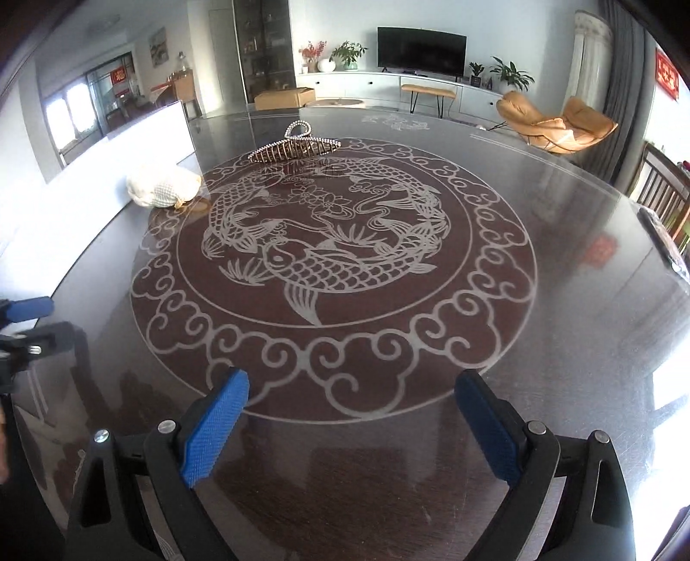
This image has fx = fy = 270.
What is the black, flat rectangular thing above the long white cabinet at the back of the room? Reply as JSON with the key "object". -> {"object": "television"}
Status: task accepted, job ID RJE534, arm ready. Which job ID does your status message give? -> RJE534
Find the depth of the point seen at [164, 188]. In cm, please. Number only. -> 21.5
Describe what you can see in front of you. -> My two gripper fingers with blue pads reach over a dark, glossy table with a large round design on it. A claw-like clip and a small pale bundle rest on the table. Behind it is a bright room with a television, potted plants and a tan chair.
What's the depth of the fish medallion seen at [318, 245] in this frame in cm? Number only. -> 18.0
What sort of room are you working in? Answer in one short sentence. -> I am in a bright living area of a home.
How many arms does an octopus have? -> Eight arms
